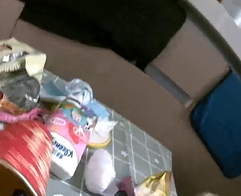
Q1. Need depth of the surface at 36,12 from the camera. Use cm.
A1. 35.4

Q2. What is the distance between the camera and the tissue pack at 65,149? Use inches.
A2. 7.6

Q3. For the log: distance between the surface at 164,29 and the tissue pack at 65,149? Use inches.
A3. 12.2

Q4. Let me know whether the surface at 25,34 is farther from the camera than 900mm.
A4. no

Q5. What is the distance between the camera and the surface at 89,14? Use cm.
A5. 36.1

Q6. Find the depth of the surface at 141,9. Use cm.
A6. 36.4

